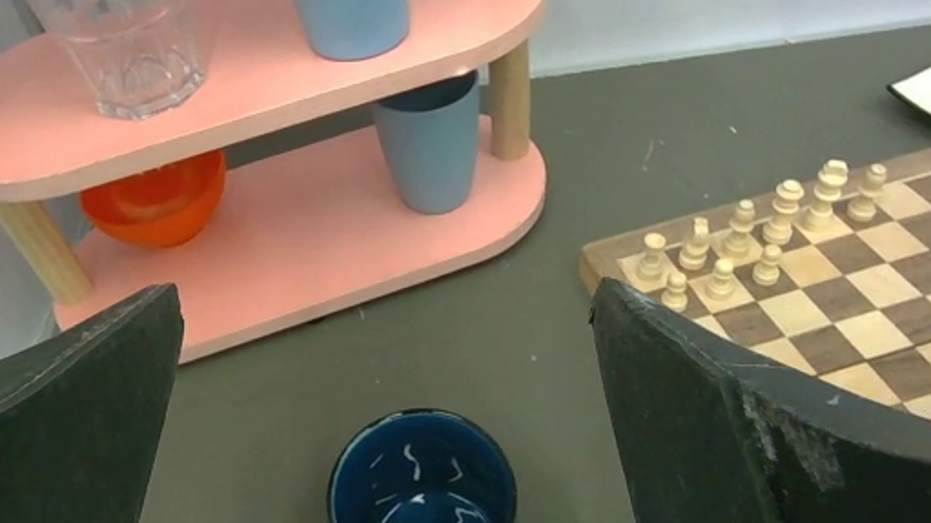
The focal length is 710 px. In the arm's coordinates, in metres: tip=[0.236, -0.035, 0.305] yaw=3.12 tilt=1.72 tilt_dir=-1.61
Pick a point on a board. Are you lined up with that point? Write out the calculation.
Board: pixel (857, 312)
Spot straight below the gripper: below the image
Offset right in the image ≈ 0.252 m
Offset up in the image ≈ 0.187 m
Image right, in the arm's axes = (cos(yaw), sin(yaw)) = (cos(3.12), sin(3.12)) = (-1.000, 0.022)
Image up, in the arm's axes = (-sin(yaw), cos(yaw)) = (-0.022, -1.000)
Move = offset right × image right + offset up × image up = 0.252 × (-1.000, 0.022) + 0.187 × (-0.022, -1.000) = (-0.256, -0.181) m
New position = tip + move = (0.236, -0.035) + (-0.256, -0.181) = (-0.020, -0.216) m
Distance to move = √((-0.256)² + (-0.181)²) = 0.314 m
Lined up (within 0.02 m)? 0.314 ≥ 0.02, so no
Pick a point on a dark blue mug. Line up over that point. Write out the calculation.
Dark blue mug: pixel (419, 485)
Spot straight below the gripper: below the image
Offset right in the image ≈ -0.019 m
Offset up in the image ≈ 0.093 m
Image right, in the arm's axes = (cos(yaw), sin(yaw)) = (cos(3.12), sin(3.12)) = (-1.000, 0.022)
Image up, in the arm's axes = (-sin(yaw), cos(yaw)) = (-0.022, -1.000)
Move = offset right × image right + offset up × image up = -0.019 × (-1.000, 0.022) + 0.093 × (-0.022, -1.000) = (0.017, -0.093) m
New position = tip + move = (0.236, -0.035) + (0.017, -0.093) = (0.253, -0.128) m
Distance to move = √(0.017² + (-0.093)²) = 0.095 m
Lined up already (within 0.02 m)? 0.095 ≥ 0.02, so no
